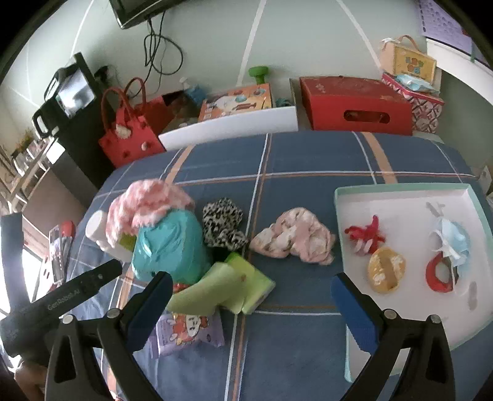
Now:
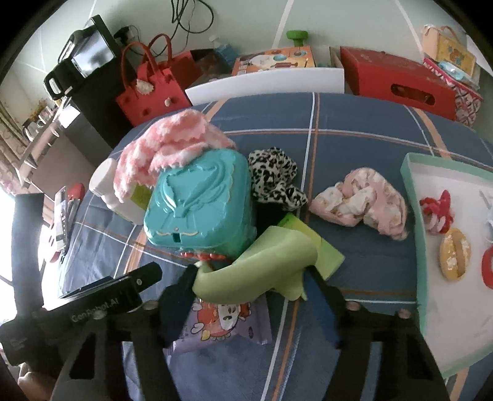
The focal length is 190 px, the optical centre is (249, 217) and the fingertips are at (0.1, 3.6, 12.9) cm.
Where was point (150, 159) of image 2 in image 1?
[131, 216]
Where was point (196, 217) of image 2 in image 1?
[164, 262]
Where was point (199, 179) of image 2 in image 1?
[164, 234]
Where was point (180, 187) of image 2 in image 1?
[153, 240]
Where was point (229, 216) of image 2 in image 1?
[183, 260]
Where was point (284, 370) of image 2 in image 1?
[239, 367]
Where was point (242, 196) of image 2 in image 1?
[192, 246]
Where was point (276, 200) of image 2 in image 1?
[219, 245]
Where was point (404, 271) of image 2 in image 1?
[330, 289]
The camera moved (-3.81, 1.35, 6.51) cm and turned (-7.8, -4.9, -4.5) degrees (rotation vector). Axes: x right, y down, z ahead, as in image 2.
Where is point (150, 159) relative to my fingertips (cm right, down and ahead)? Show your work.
Match in image 1: (131, 216)
Lens distortion: too large to triangulate
Depth: about 15.8 cm
Right of the camera: about -9.5 cm
Down from the camera: about -5.6 cm
Offset = (right, down, depth) - fingertips = (-9.5, -5.6, 15.8) - (0.1, 3.6, 12.9) = (-9.6, -9.2, 2.9) cm
Is that point where the fingertips would close? no
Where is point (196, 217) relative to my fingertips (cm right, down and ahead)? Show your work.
Match in image 1: (164, 262)
Lens distortion: too large to triangulate
Depth: about 11.9 cm
Right of the camera = (x - centre x) * depth / focal length = (196 - 249) * 11.9 / 190 = -3.3 cm
Down from the camera = (y - centre y) * depth / focal length = (217 - 217) * 11.9 / 190 = 0.0 cm
Offset = (right, down, depth) - fingertips = (-3.3, 0.0, 11.9) - (0.1, 3.6, 12.9) = (-3.4, -3.6, -1.0) cm
Is that point where the fingertips would close? no
